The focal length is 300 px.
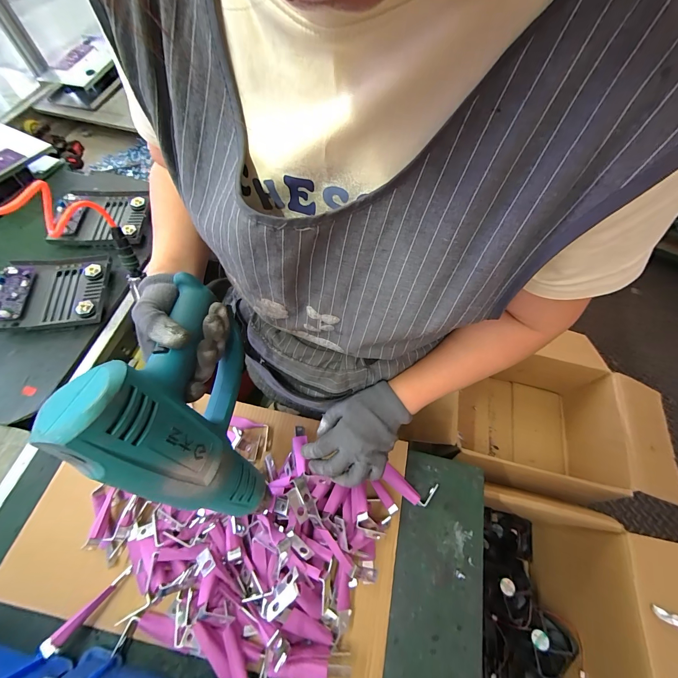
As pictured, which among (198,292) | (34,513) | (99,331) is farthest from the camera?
(99,331)

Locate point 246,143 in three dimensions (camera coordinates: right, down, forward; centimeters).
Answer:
(-6.1, -12.9, 19.6)

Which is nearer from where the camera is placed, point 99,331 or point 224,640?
point 224,640

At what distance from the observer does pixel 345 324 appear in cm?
26.6

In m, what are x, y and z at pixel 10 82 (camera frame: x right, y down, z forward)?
(-0.937, -0.730, 0.851)

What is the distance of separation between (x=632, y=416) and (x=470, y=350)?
0.629 meters

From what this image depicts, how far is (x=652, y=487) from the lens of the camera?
24.14 inches

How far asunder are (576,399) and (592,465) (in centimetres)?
18.0

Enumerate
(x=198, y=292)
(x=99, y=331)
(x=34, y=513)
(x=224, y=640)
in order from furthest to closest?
(x=99, y=331) → (x=34, y=513) → (x=224, y=640) → (x=198, y=292)

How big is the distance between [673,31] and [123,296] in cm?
72.9

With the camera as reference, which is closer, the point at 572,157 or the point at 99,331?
the point at 572,157

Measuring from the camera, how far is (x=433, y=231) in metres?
0.186

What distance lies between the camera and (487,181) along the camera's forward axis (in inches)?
6.30

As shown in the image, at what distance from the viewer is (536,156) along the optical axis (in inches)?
5.94

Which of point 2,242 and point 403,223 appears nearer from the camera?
point 403,223

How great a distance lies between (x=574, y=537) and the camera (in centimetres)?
66.8

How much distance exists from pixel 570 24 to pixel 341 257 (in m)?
0.153

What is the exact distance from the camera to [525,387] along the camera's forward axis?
0.887 metres

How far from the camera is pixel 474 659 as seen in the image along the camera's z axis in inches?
14.97

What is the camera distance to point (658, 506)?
1.133 metres

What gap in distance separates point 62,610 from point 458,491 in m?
0.557

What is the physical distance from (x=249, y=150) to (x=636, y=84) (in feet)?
0.645

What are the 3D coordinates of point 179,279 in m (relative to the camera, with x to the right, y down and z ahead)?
(-0.164, -0.061, 0.306)
